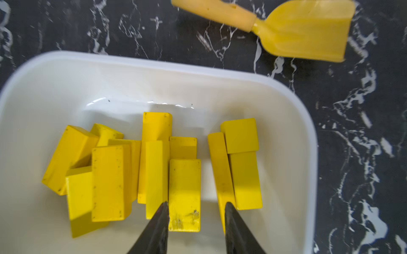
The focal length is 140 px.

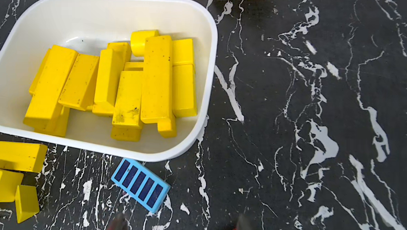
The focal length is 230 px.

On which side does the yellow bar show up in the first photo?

Left

